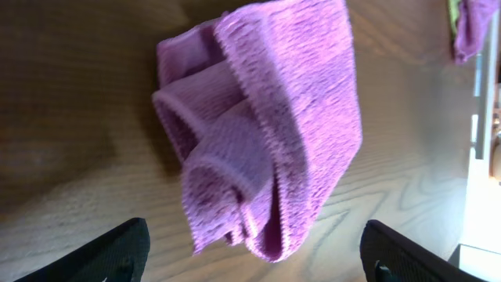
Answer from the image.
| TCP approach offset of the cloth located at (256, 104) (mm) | 28 |
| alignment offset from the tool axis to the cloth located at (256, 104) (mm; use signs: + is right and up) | 2, 40 |
